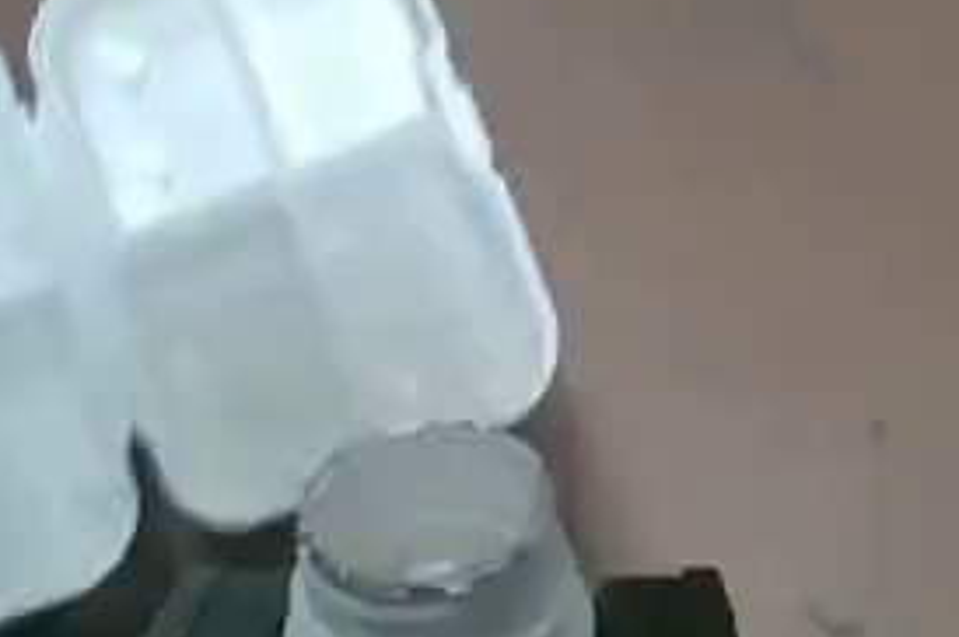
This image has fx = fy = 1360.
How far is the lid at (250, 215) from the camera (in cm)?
24.9
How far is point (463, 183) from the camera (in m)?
0.242
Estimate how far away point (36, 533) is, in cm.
23.4
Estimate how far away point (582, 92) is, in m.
0.273
